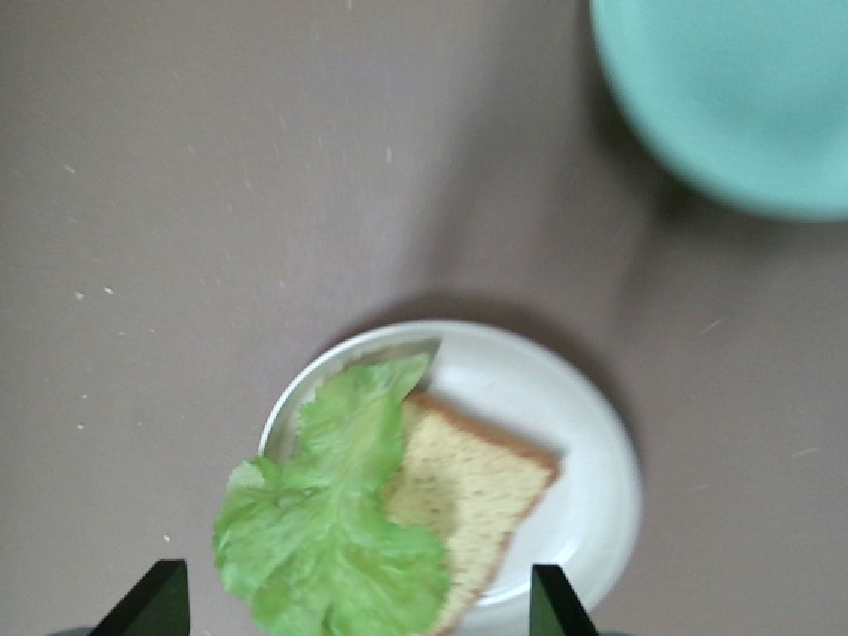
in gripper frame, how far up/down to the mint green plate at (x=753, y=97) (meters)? 0.161 m up
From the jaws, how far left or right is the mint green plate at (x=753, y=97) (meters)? 0.157 m to the right
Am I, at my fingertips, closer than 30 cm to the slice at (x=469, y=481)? Yes
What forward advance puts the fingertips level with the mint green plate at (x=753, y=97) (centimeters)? ~9.4 cm
